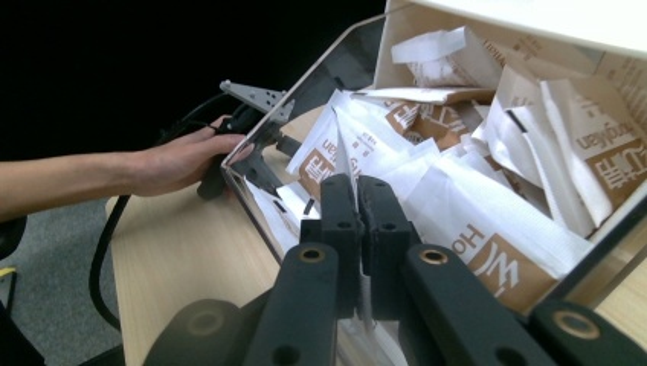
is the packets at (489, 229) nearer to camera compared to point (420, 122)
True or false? true
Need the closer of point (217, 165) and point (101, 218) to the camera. point (217, 165)
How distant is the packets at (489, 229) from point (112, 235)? 44.8 cm
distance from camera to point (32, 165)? 33.1 cm
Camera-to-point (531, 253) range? 9.1 cm
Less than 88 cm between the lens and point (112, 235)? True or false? true
